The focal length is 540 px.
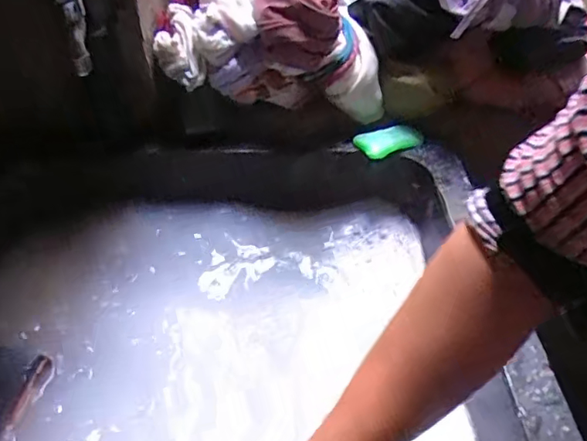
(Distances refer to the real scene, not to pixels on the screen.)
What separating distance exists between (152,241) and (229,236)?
94 mm

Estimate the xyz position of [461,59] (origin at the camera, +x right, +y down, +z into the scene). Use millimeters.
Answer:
(199, -191, 653)

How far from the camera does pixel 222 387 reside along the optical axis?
51.6cm

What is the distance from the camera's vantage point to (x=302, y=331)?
57.3 cm

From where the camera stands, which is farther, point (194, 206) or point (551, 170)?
point (194, 206)

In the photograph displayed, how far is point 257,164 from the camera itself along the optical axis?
2.266 ft

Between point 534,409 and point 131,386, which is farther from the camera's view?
point 131,386

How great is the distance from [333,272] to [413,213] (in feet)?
0.410

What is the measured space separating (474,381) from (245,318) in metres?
0.300

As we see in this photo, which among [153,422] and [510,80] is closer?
[153,422]

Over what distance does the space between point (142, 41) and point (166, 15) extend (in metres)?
0.093

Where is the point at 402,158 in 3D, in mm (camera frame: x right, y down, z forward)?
(131, -75, 661)

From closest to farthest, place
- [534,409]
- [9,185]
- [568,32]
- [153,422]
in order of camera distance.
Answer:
1. [534,409]
2. [153,422]
3. [9,185]
4. [568,32]

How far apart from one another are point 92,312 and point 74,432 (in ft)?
0.456

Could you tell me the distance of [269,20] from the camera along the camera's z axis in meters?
0.606

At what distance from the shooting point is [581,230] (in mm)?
268

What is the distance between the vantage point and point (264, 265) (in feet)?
2.053

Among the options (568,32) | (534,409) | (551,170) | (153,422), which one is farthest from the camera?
(568,32)

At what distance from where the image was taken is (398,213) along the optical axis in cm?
67.0

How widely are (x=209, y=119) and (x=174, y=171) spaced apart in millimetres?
78

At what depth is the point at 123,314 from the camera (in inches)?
22.76

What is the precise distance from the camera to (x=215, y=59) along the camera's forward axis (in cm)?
64.1

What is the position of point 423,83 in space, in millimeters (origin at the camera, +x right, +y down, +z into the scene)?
(158, -167, 666)
